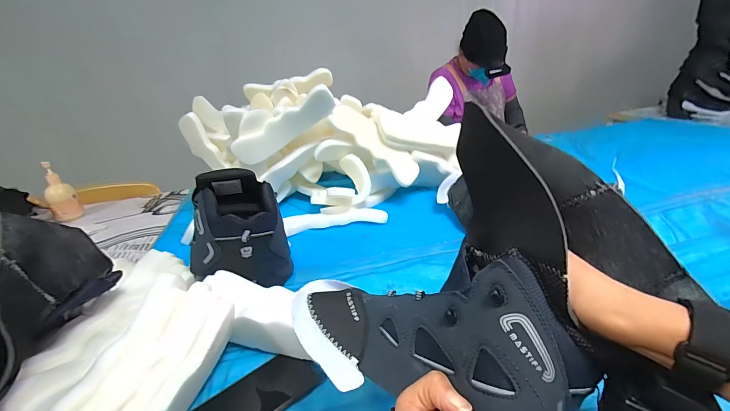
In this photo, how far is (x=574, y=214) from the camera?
0.325m

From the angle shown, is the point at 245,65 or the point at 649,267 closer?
the point at 649,267

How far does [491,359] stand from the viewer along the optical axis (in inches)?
9.83

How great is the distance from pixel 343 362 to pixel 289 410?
0.562 feet

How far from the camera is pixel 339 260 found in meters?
0.749

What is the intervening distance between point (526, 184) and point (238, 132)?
722 millimetres

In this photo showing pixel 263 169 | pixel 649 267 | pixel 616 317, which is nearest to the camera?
pixel 616 317

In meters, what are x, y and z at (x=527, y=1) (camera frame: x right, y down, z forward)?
(1.063, -1.339, 2.322)

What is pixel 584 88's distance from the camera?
2.421 metres

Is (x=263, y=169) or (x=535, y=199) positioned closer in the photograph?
(x=535, y=199)

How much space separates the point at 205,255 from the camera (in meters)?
0.563

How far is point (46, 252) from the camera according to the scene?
426 millimetres

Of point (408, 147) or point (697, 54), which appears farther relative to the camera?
point (697, 54)

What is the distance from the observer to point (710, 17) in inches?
54.53

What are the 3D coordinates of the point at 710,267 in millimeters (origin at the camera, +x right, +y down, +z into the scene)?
(595, 107, 609)

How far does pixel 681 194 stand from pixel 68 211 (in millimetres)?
1636

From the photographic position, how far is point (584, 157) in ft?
4.029

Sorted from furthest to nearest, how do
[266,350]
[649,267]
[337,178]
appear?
[337,178] → [266,350] → [649,267]

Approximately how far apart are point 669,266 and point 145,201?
129.1cm

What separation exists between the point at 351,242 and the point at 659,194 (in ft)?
2.533

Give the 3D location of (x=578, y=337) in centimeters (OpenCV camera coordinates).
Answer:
(15.2, 9.4, 25.2)

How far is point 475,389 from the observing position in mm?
253

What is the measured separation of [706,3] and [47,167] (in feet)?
7.759
